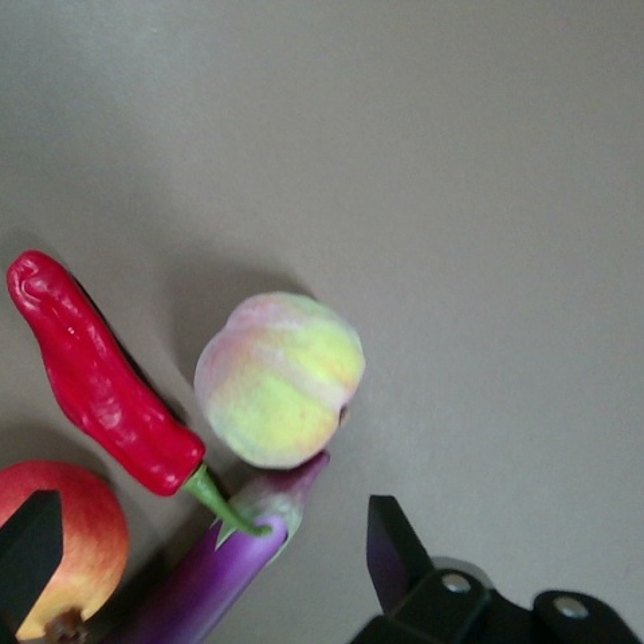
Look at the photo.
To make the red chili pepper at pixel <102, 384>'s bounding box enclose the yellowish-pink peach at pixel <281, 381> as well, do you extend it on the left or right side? right
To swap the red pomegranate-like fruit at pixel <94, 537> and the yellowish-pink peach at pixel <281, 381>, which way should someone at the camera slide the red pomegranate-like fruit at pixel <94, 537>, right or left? right
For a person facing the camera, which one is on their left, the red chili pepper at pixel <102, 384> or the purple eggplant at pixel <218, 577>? the purple eggplant
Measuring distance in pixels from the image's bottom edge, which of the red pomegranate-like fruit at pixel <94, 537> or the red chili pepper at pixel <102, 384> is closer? the red pomegranate-like fruit
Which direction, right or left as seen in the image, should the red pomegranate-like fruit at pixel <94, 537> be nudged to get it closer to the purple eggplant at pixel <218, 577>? right
